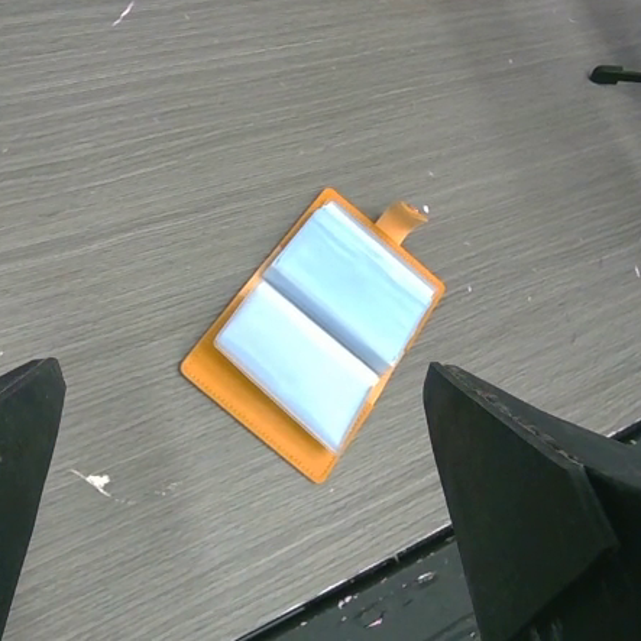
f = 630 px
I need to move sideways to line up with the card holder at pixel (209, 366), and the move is 2.1cm to the left.
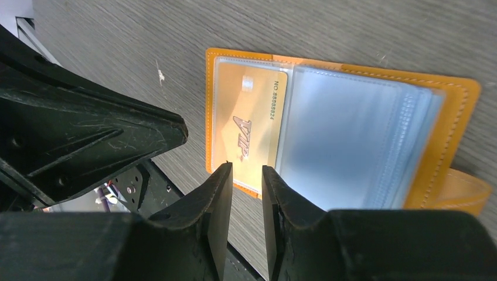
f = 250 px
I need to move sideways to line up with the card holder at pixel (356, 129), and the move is 5.8cm to the right.
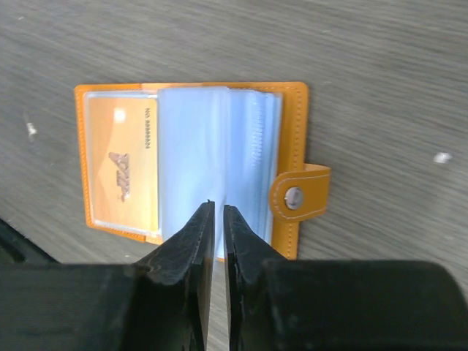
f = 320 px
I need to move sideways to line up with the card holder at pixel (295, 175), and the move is 3.6cm to the right.
